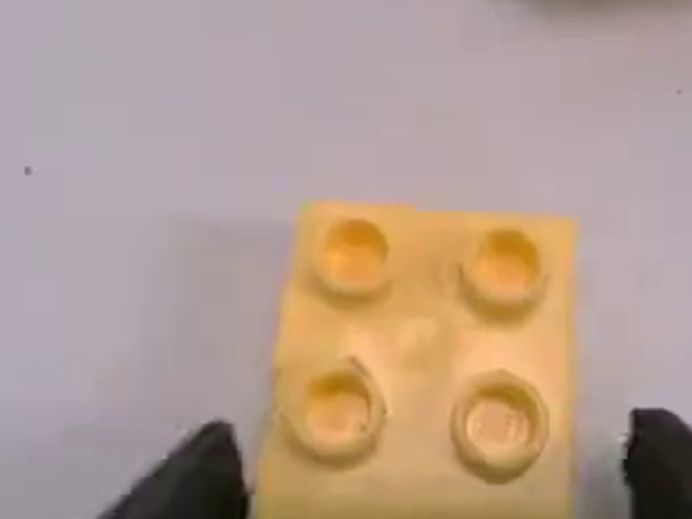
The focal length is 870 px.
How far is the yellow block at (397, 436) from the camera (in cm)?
8.5
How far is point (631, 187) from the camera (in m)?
0.121
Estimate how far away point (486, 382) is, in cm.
8.5
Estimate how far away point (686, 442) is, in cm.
8.3
